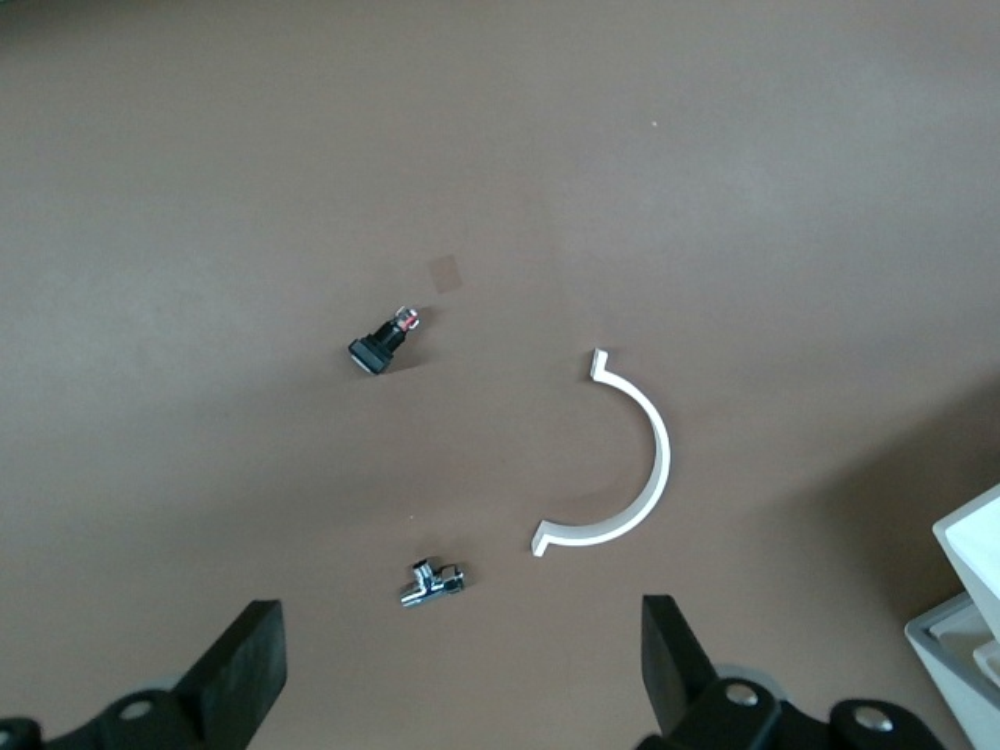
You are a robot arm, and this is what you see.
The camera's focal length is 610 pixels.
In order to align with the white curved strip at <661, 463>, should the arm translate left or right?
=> right
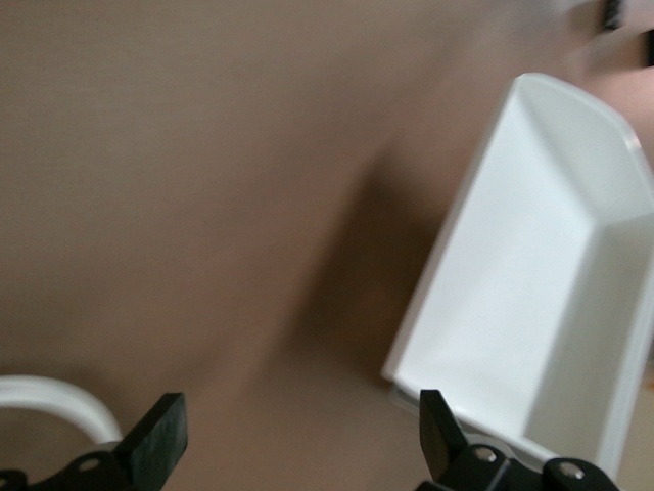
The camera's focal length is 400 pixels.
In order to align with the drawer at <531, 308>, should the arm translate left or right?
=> right
